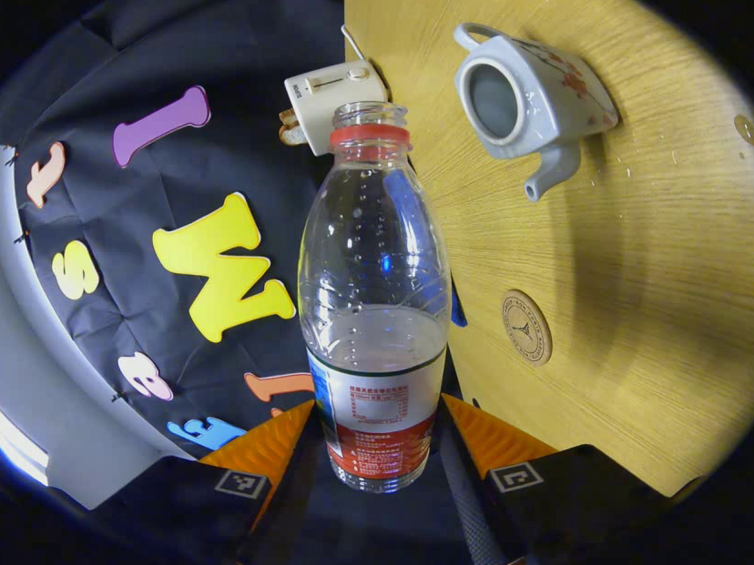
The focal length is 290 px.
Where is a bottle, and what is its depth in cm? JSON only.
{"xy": [371, 270], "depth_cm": 9.6}
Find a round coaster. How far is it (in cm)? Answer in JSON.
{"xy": [524, 325], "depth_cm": 29.7}
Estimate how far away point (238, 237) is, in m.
0.579
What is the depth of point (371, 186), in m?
0.097
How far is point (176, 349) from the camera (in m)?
0.655
